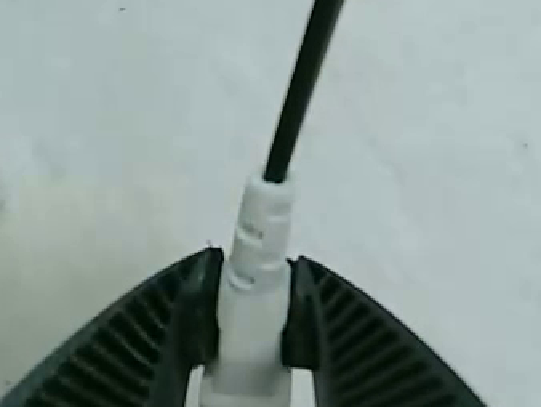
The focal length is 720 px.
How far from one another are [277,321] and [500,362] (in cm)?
8.2

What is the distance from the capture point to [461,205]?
19.0cm

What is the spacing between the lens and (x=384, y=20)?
0.202 metres

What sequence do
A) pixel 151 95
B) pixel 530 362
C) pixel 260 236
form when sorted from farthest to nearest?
pixel 151 95 > pixel 530 362 > pixel 260 236

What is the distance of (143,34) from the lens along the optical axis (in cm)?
21.7

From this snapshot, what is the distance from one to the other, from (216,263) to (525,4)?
0.388 feet

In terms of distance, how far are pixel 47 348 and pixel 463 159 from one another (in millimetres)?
127

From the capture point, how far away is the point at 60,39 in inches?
8.78

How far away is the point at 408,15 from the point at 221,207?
7.5 centimetres

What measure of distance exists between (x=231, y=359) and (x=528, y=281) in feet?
0.302

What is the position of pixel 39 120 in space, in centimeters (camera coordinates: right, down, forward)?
(-7.0, -2.5, 22.0)

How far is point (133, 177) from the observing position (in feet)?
0.692

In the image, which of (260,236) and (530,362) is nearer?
(260,236)

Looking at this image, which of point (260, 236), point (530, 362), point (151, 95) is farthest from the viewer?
point (151, 95)

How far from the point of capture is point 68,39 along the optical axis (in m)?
0.222

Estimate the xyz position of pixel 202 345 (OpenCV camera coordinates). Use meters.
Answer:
(-0.011, 0.024, 0.124)

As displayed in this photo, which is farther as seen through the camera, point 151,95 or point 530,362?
point 151,95

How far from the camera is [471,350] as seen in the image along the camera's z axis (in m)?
0.185

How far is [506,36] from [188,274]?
117 millimetres

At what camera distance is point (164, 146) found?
0.210 metres

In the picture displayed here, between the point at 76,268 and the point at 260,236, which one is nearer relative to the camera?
the point at 260,236

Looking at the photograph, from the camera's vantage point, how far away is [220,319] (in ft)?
0.414

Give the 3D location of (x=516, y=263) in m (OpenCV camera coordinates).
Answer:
(0.062, 0.015, 0.185)
